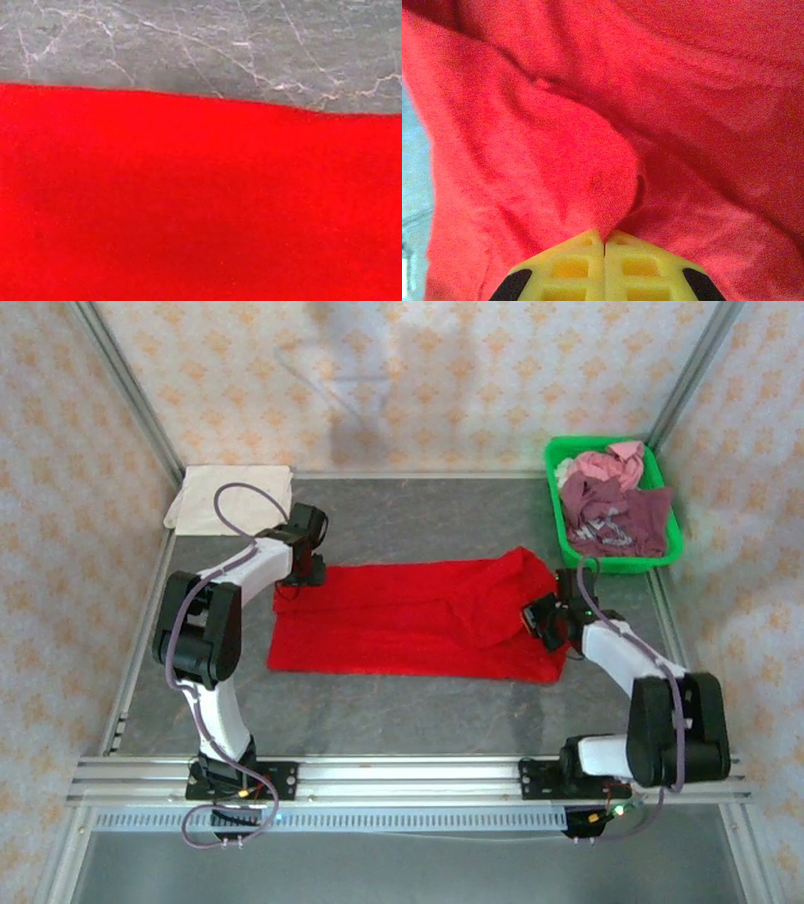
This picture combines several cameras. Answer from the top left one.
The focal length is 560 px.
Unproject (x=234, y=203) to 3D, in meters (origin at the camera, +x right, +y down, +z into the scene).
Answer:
(0.007, 0.012, 0.128)

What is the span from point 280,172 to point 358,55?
0.103 feet

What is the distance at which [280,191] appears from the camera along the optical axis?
5.03 inches

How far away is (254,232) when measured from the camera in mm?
128

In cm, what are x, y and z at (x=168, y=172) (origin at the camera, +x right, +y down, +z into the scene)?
(-0.8, 0.5, 12.7)

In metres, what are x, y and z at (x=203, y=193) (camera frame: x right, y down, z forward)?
(0.000, 0.010, 0.128)

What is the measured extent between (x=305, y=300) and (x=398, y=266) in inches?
0.86

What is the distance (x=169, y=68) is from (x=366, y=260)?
0.062 m

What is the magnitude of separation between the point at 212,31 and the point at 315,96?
0.028 m

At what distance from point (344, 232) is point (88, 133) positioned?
6.2 cm

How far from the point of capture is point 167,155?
0.417 ft

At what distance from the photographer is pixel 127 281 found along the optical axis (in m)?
0.128

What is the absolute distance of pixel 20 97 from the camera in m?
0.127

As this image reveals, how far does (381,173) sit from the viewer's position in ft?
0.421

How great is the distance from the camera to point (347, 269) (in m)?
0.129

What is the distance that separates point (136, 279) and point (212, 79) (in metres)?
0.049

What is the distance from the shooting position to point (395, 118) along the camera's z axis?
0.421ft

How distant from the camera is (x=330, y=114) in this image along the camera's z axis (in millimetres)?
128
